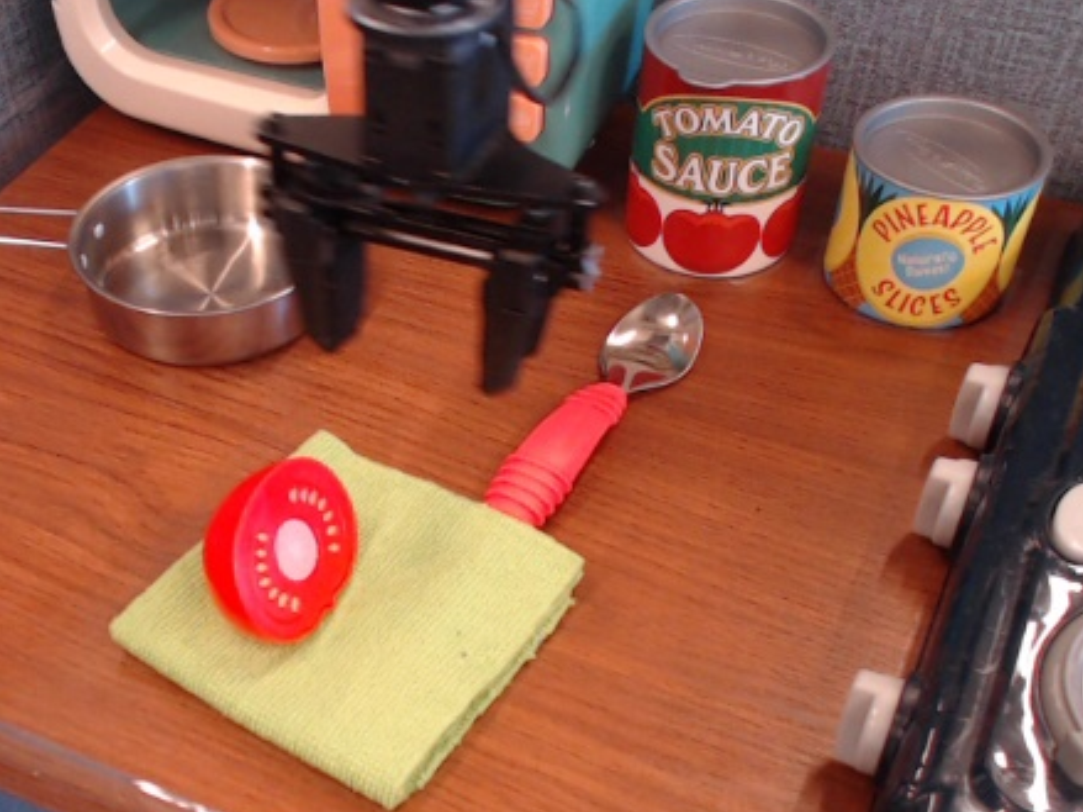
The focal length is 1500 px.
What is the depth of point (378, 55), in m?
0.39
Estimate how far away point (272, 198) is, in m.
0.44
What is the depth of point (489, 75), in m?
0.40
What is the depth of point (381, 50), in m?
0.39
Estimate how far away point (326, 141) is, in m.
0.42
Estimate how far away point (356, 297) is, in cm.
46.7
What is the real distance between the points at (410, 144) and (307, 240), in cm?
4.8
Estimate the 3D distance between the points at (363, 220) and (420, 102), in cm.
4.9
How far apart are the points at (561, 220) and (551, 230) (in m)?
0.008
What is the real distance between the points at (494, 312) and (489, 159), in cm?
4.2
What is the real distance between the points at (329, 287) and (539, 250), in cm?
7.2
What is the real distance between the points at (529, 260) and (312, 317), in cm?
7.8
